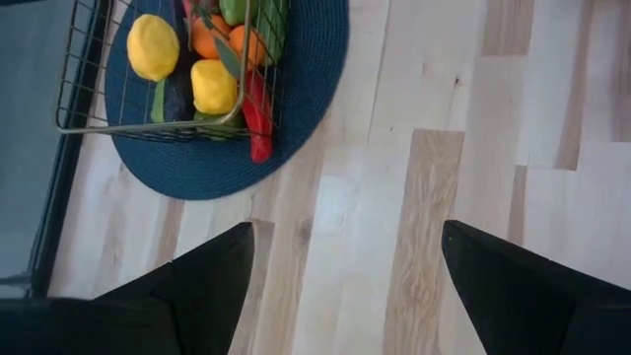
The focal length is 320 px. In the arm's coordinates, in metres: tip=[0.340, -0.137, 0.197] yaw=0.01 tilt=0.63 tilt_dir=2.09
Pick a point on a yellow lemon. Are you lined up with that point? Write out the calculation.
Yellow lemon: at (213, 82)
Going straight down, the gripper lands at: (403, 239)
Offset right in the image ≈ -0.171 m
Offset up in the image ≈ 0.156 m
Image right, in the arm's axes = (cos(yaw), sin(yaw)) = (cos(0.01), sin(0.01)) = (1.000, 0.010)
Image up, in the arm's axes = (-sin(yaw), cos(yaw)) = (-0.010, 1.000)
Move = offset right × image right + offset up × image up = -0.171 × (1.000, 0.010) + 0.156 × (-0.010, 1.000) = (-0.173, 0.154) m
Target = tip + move = (0.340, -0.137) + (-0.173, 0.154) = (0.167, 0.017) m
Length of the move = √((-0.173)² + 0.154²) = 0.232 m
Lined up (within 0.02 m)? 0.232 ≥ 0.02, so no
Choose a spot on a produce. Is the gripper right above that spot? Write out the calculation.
Produce: at (235, 44)
Going straight down, the gripper lands at: (403, 239)
Offset right in the image ≈ -0.144 m
Offset up in the image ≈ 0.188 m
Image right, in the arm's axes = (cos(yaw), sin(yaw)) = (cos(0.01), sin(0.01)) = (1.000, 0.010)
Image up, in the arm's axes = (-sin(yaw), cos(yaw)) = (-0.010, 1.000)
Move = offset right × image right + offset up × image up = -0.144 × (1.000, 0.010) + 0.188 × (-0.010, 1.000) = (-0.146, 0.187) m
Target = tip + move = (0.340, -0.137) + (-0.146, 0.187) = (0.194, 0.050) m
Length of the move = √((-0.146)² + 0.187²) = 0.237 m
Lined up (within 0.02 m)? 0.237 ≥ 0.02, so no
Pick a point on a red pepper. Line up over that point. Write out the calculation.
Red pepper: at (257, 104)
Going straight down, the gripper lands at: (403, 239)
Offset right in the image ≈ -0.136 m
Offset up in the image ≈ 0.138 m
Image right, in the arm's axes = (cos(yaw), sin(yaw)) = (cos(0.01), sin(0.01)) = (1.000, 0.010)
Image up, in the arm's axes = (-sin(yaw), cos(yaw)) = (-0.010, 1.000)
Move = offset right × image right + offset up × image up = -0.136 × (1.000, 0.010) + 0.138 × (-0.010, 1.000) = (-0.137, 0.137) m
Target = tip + move = (0.340, -0.137) + (-0.137, 0.137) = (0.203, 0.000) m
Length of the move = √((-0.137)² + 0.137²) = 0.194 m
Lined up to begin with (within 0.02 m)? 0.194 ≥ 0.02, so no
